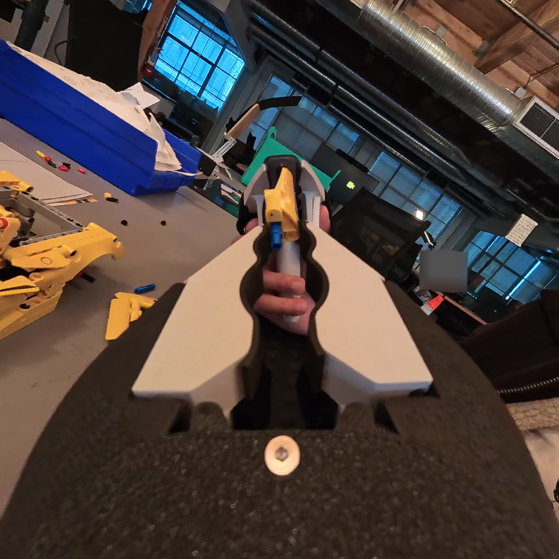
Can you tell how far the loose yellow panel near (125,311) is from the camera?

Its depth is about 0.252 meters.

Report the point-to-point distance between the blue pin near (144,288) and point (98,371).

The distance is about 0.241 meters.

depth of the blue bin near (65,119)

Estimated at 0.442 meters.

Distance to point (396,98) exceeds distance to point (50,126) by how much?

That's about 4.117 meters.

